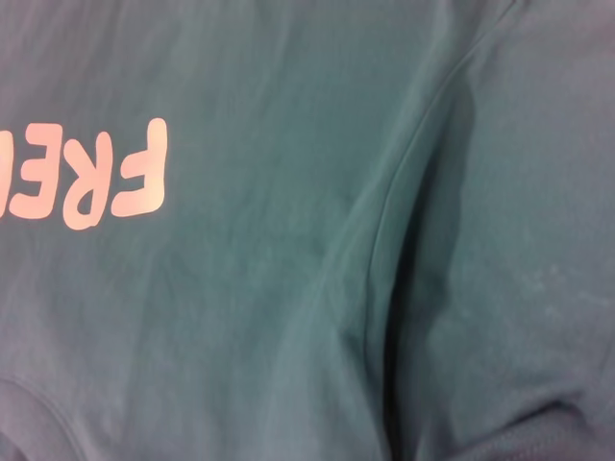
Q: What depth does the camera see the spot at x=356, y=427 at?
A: Roughly 192 mm from the viewpoint.
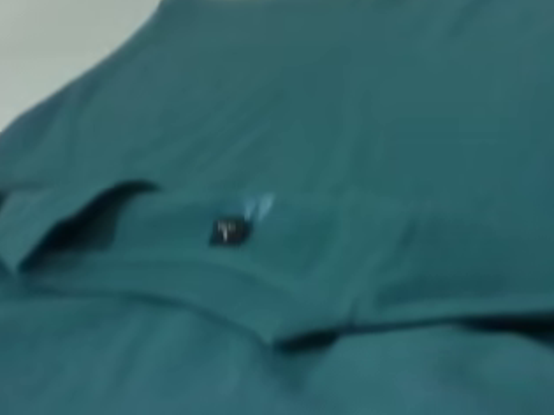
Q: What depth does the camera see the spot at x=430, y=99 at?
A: Roughly 471 mm from the viewpoint.
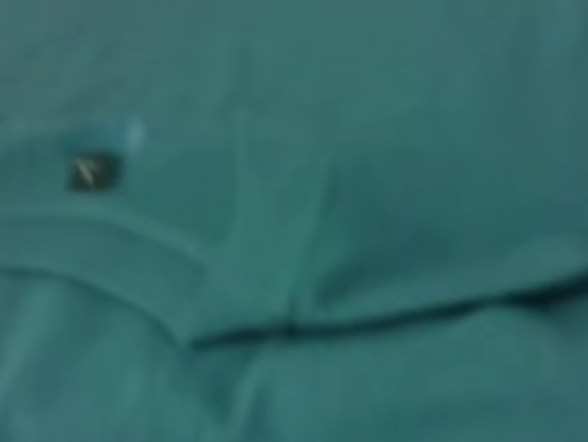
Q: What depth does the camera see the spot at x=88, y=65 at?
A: Roughly 471 mm from the viewpoint.
